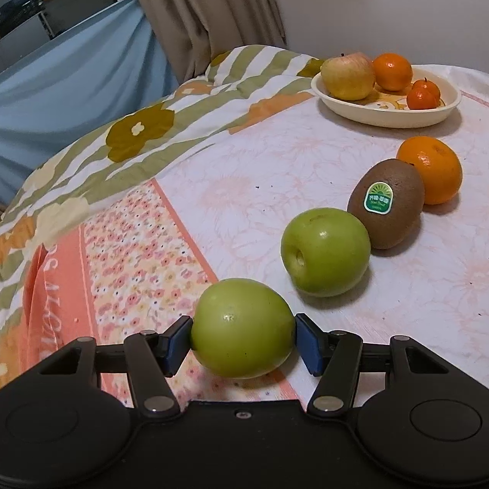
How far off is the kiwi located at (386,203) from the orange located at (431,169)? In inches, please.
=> 2.2 in
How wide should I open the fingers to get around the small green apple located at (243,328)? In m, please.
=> 0.050 m
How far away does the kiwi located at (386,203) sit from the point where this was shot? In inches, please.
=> 6.3 in
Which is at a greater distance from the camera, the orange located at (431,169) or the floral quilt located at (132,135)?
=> the floral quilt
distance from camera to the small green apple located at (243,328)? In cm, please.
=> 12.3 cm
